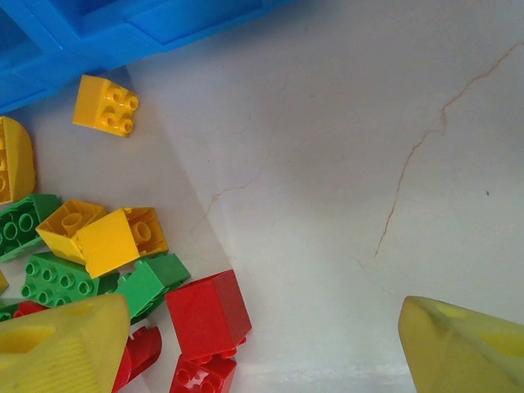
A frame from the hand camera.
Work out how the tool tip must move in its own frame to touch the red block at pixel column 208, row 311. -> 3.0 cm left, 6.0 cm down and 5.7 cm forward
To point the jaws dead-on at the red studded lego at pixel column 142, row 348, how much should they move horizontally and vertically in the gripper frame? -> 7.5 cm left and 10.1 cm down
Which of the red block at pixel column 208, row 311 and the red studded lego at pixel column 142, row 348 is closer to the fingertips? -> the red block
